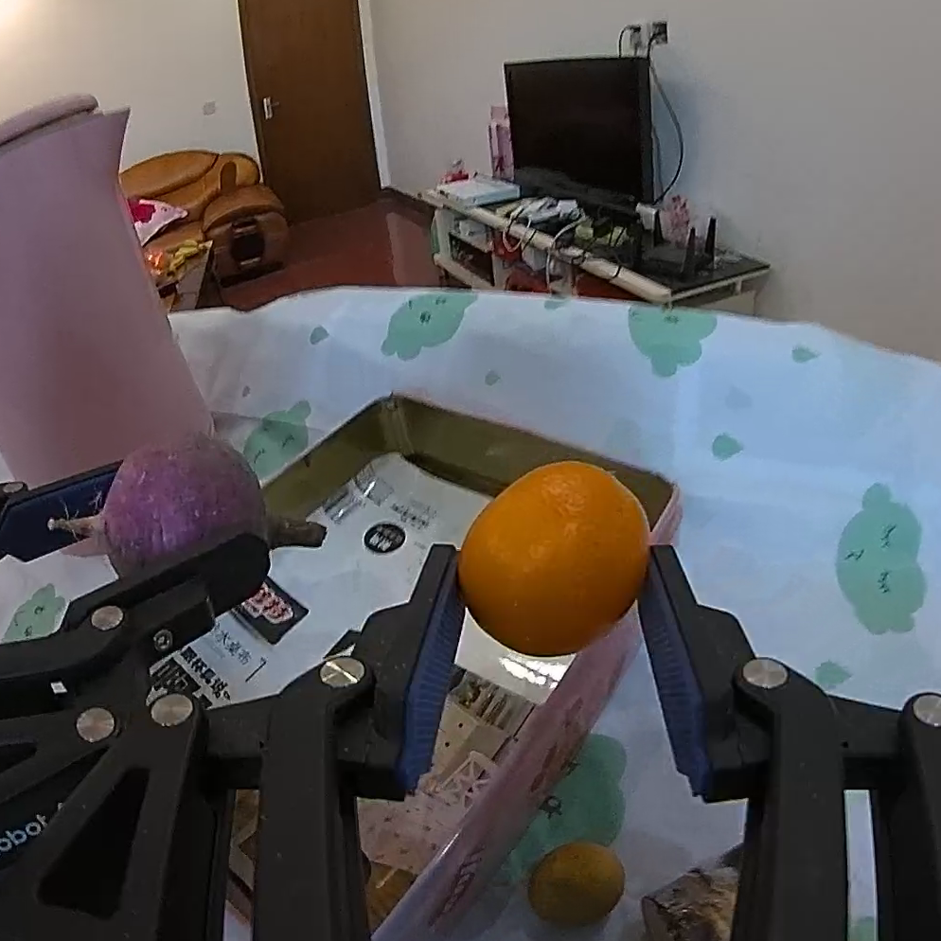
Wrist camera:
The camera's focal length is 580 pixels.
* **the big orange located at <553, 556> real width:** 4 centimetres
